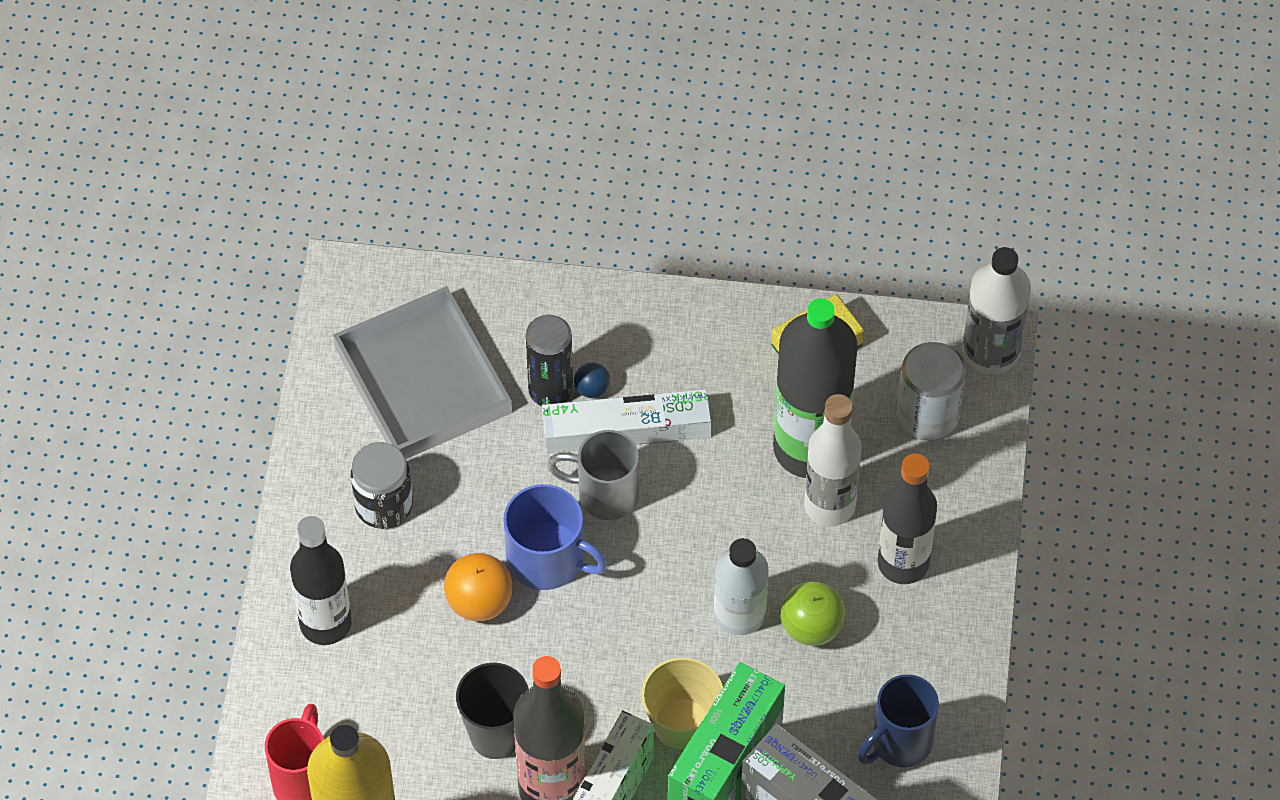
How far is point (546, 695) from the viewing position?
4.219m

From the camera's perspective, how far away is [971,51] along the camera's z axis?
19.777 ft

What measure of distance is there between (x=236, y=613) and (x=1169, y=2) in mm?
1717

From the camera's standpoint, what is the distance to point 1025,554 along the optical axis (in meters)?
5.608

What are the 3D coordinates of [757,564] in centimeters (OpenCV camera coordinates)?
(13.1, 18.3, 445.0)

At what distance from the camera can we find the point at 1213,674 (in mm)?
5516

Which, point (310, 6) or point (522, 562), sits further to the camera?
point (310, 6)

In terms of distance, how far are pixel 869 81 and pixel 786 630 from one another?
1668mm

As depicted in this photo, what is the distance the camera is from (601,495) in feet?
15.001

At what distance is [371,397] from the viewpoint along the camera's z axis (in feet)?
15.317

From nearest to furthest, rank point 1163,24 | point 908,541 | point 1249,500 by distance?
point 908,541 → point 1249,500 → point 1163,24

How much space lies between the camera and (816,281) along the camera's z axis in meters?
5.828

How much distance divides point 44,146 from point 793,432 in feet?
5.865

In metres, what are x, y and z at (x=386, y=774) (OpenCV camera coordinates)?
(-0.267, 0.395, 4.206)

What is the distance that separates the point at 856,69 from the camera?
6.012 m

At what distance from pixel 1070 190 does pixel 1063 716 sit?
0.858m

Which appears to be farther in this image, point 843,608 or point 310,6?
point 310,6

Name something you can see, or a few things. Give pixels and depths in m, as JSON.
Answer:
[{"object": "ball", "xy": [592, 380], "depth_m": 4.669}]
